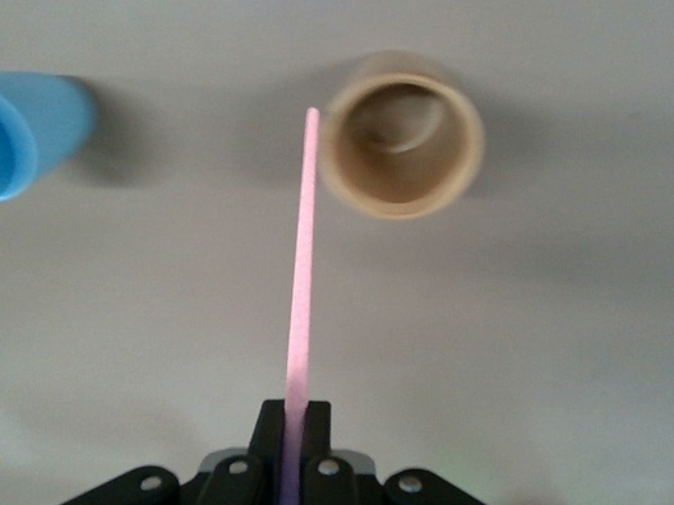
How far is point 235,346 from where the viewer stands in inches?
19.43

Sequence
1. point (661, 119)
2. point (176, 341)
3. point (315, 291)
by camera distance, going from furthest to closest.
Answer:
point (176, 341)
point (315, 291)
point (661, 119)

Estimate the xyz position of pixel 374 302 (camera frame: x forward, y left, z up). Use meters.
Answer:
(0.458, -0.035, -0.047)

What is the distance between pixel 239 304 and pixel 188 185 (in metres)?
0.123

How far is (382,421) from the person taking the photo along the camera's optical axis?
20.79 inches

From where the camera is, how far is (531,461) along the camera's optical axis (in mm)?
541

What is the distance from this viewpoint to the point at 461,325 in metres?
0.463

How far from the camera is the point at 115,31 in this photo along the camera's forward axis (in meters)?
0.362

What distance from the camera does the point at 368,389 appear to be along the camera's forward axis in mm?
508

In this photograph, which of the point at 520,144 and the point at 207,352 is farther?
the point at 207,352

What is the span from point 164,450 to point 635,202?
551 mm

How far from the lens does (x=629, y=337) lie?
0.456 meters

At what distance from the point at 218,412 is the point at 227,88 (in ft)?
1.133

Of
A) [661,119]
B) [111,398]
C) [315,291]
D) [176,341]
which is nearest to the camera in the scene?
[661,119]

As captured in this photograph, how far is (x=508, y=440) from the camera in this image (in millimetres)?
528

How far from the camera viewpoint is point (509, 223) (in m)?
0.411

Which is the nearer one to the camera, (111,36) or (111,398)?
(111,36)

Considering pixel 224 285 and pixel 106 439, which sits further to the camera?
pixel 106 439

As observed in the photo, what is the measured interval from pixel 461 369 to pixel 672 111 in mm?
281

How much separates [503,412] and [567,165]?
0.868 feet

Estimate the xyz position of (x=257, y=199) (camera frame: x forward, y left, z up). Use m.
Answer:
(0.417, 0.067, 0.045)

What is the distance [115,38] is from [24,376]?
0.387 meters

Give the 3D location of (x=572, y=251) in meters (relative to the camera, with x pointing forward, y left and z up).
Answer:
(0.419, -0.200, 0.000)
